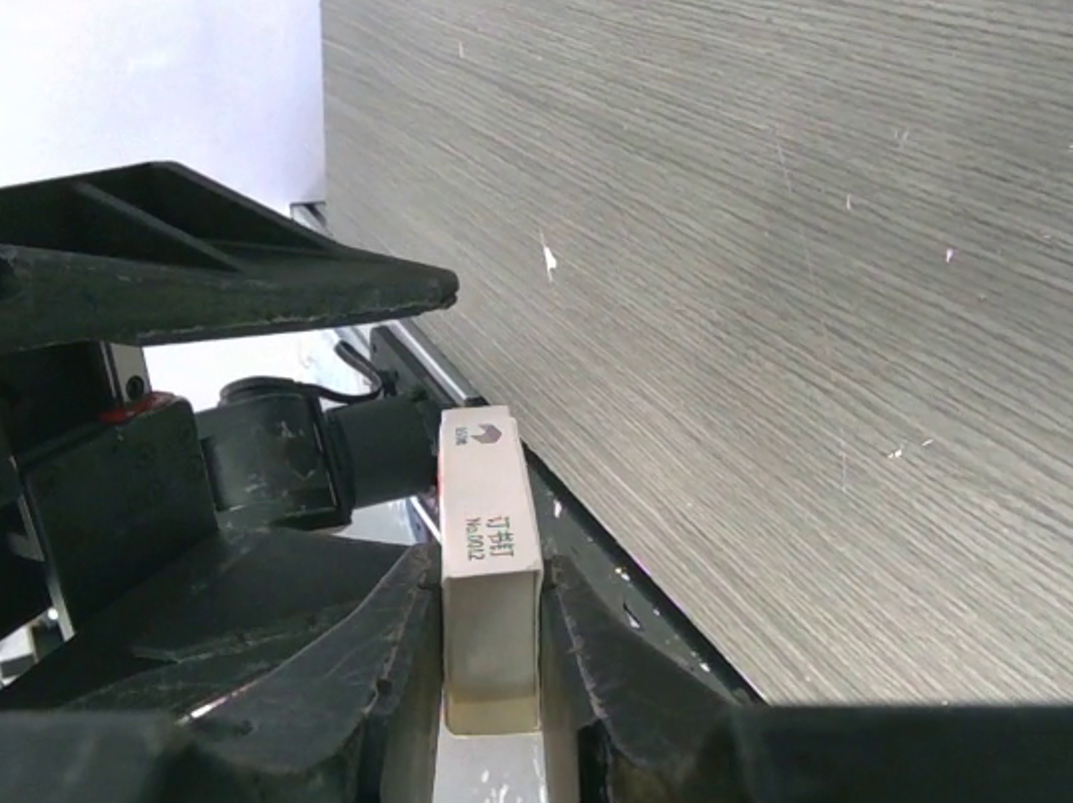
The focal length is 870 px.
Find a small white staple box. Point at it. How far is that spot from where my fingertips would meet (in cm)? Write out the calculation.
Where the fingertips would meet: pixel (489, 565), depth ≈ 14.9 cm
Small white staple box: pixel (490, 538), depth ≈ 12.8 cm
Ahead = object depth - fingertip depth = 12.8 - 14.9 = -2.1 cm
Right of the fingertips ≈ 0.1 cm
Down from the fingertips ≈ -0.6 cm
Total distance = sqrt(ahead^2 + right^2 + down^2) = sqrt((-2.1)^2 + 0.1^2 + (-0.6)^2) = 2.2 cm
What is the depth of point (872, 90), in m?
0.224
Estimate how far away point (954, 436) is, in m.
0.224
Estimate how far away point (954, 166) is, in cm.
20.9
